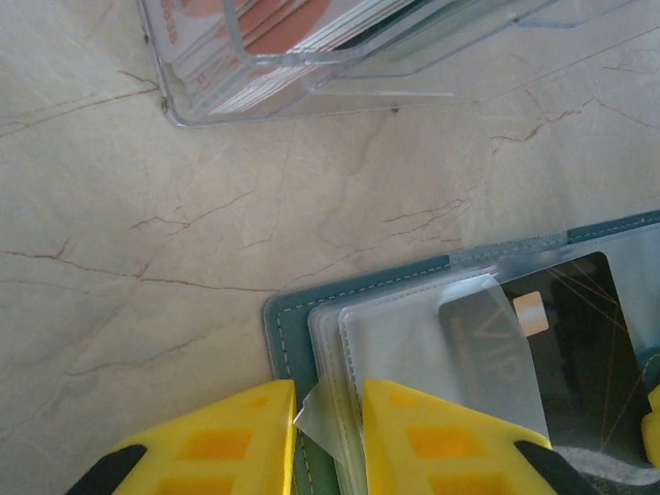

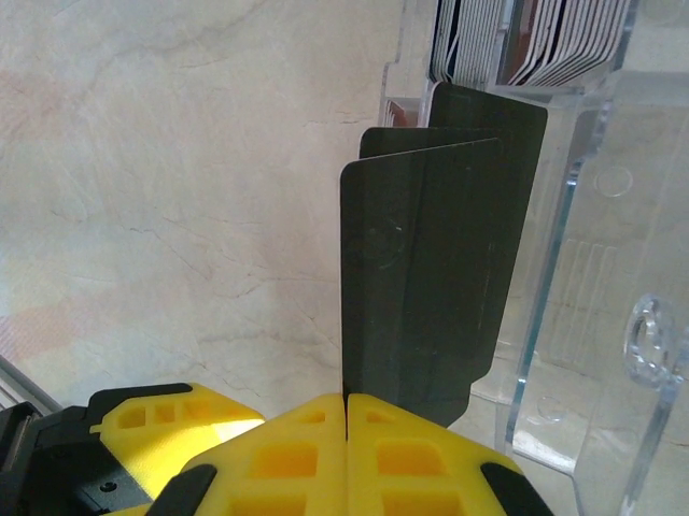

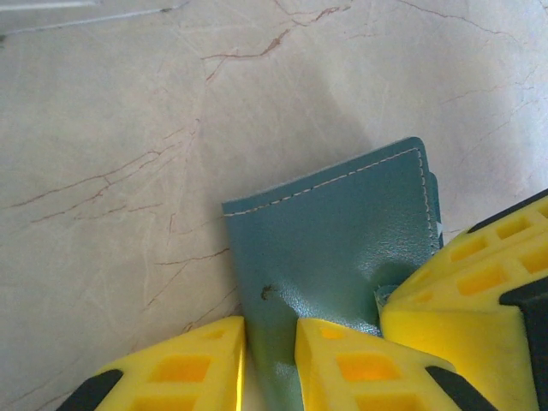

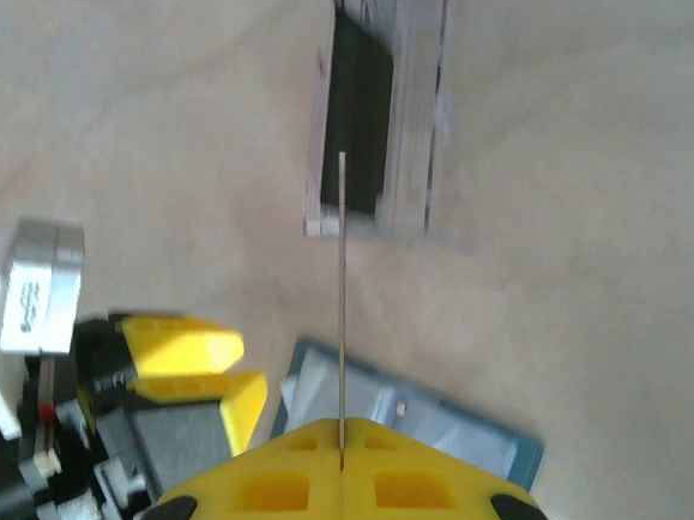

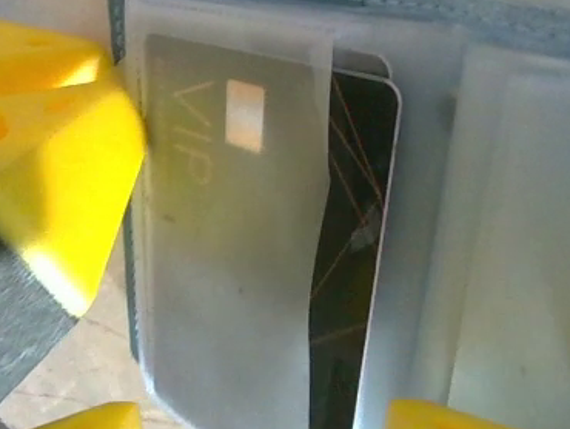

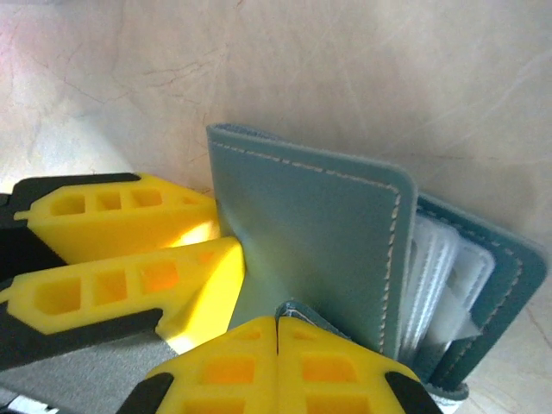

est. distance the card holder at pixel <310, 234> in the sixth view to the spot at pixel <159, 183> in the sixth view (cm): 6.9
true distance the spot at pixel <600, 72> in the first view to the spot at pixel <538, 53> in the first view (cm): 4.2
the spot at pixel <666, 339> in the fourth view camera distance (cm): 22.5
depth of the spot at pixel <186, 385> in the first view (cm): 8.5
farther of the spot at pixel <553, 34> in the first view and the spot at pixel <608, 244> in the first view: spot at pixel <553, 34> in the first view
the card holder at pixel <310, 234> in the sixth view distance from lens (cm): 8.3
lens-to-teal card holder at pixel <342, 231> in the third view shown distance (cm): 9.3
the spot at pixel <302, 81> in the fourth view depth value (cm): 32.2
